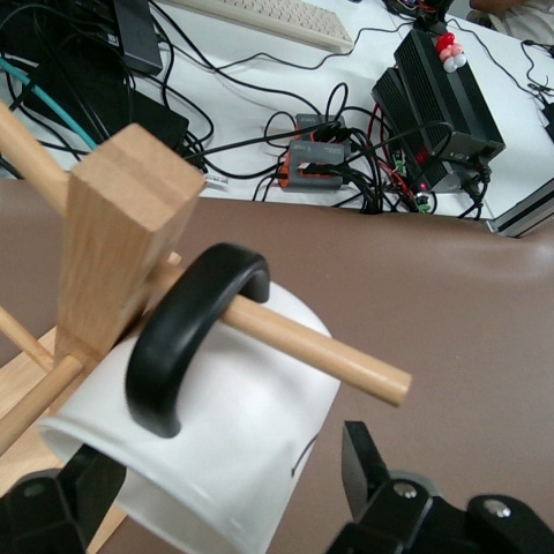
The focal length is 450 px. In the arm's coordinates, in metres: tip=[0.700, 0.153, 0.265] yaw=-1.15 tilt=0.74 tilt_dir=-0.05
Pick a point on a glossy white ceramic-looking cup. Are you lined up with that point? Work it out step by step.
Glossy white ceramic-looking cup: at (223, 439)
Spot straight below the gripper: (233, 450)
Error right in the picture ≈ -0.013 m
Error up in the picture ≈ -0.003 m
Picture right, in the arm's axes = (cos(yaw), sin(yaw)) = (cos(-1.15), sin(-1.15)) = (0.408, -0.913)
Picture up, in the arm's axes = (-sin(yaw), cos(yaw)) = (0.913, 0.408)
Move = error right · picture right + error up · picture up = -0.013 · (0.408, -0.913) + (-0.003) · (0.913, 0.408) = (-0.008, 0.011) m
Target = tip + move = (0.700, 0.153) + (-0.008, 0.011) = (0.692, 0.164) m
Distance to move = √((-0.008)² + 0.011²) = 0.014 m
Lined up (within 0.02 m)? 0.014 < 0.02, so yes
